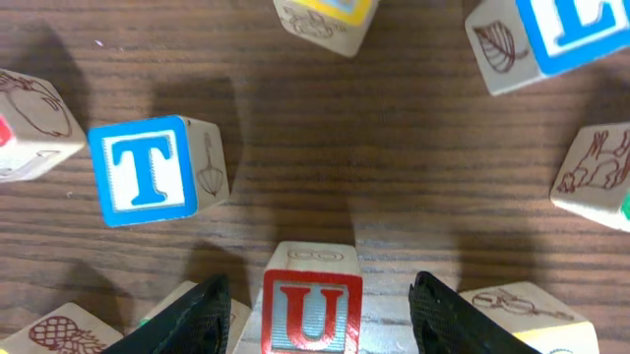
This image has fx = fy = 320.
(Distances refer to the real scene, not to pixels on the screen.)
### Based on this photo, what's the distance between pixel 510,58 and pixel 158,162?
4.4 inches

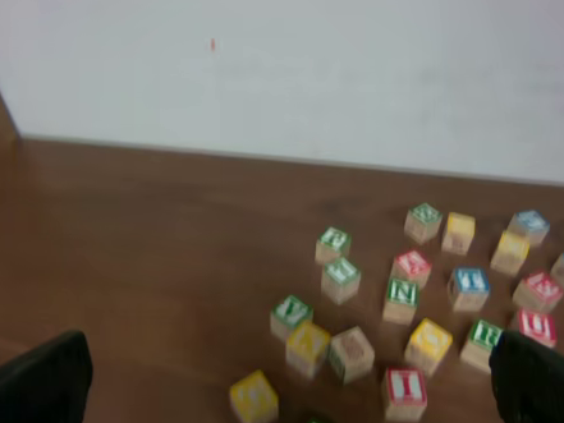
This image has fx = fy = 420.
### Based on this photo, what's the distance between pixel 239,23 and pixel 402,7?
7.7 inches

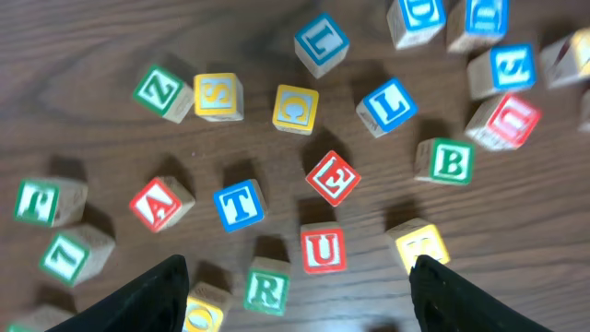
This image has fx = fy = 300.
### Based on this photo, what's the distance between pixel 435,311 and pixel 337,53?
7.3 inches

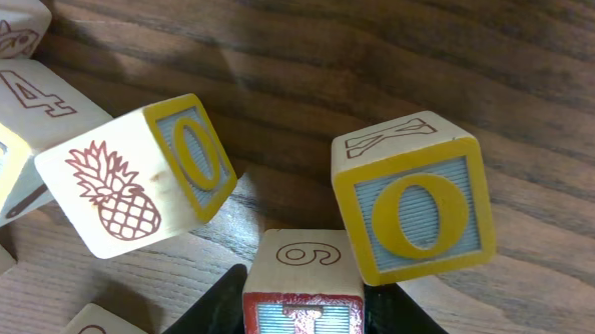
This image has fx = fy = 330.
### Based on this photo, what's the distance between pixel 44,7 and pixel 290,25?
2.7 inches

